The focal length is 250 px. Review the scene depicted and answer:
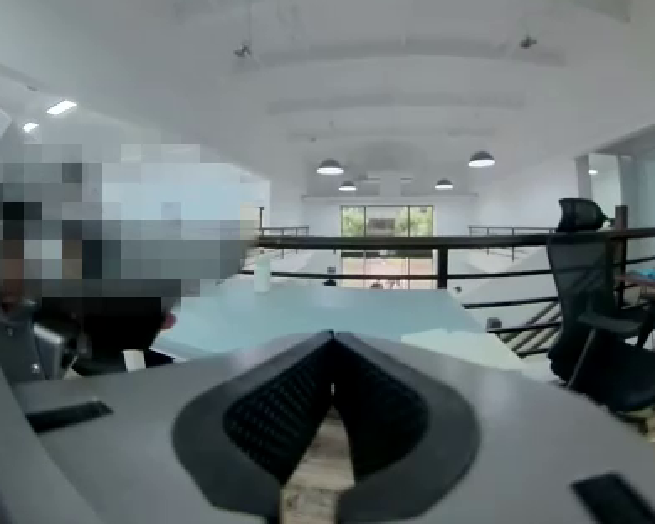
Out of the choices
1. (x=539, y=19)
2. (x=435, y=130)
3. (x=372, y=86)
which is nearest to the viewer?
(x=539, y=19)

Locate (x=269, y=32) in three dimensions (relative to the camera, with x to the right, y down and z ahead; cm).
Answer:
(-85.0, -309.3, 255.4)

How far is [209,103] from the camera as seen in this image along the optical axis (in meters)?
3.144

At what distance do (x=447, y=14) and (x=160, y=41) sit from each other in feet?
11.822

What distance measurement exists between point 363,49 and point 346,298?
144.78 inches

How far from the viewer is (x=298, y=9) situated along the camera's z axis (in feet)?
7.019

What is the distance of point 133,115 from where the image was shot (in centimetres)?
216.2

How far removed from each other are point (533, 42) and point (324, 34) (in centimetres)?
266.3

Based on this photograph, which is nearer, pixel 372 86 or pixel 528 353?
pixel 528 353

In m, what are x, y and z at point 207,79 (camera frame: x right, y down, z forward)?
(-1.828, -2.594, 2.917)

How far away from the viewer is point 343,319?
3.027ft

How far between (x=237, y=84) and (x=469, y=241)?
433.9 cm

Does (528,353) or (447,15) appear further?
(447,15)

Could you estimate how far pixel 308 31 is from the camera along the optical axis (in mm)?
2567

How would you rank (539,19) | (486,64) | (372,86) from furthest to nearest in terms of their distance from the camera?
(372,86)
(486,64)
(539,19)

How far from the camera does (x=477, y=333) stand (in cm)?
72.4

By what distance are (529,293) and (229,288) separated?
2920 millimetres

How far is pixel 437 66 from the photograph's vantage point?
9.955 feet

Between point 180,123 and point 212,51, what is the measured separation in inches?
48.70

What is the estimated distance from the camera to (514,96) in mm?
3464

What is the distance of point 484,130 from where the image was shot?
471.0 centimetres

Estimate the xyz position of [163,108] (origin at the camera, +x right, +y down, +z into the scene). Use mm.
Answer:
(-2108, -1830, 2491)

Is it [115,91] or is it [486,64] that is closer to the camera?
[115,91]
